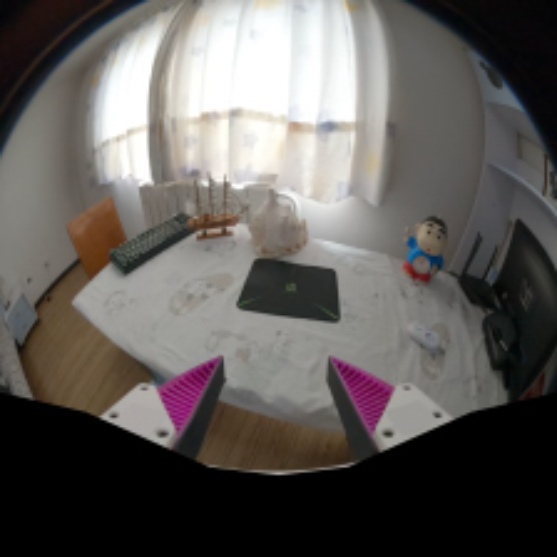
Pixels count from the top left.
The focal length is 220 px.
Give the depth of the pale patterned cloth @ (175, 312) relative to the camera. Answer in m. 0.484
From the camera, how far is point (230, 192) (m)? 0.682
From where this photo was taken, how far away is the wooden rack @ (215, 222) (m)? 0.710
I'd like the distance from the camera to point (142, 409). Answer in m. 0.071
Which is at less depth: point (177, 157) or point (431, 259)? point (431, 259)
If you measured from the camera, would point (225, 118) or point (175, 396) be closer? point (175, 396)
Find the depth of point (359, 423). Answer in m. 0.077
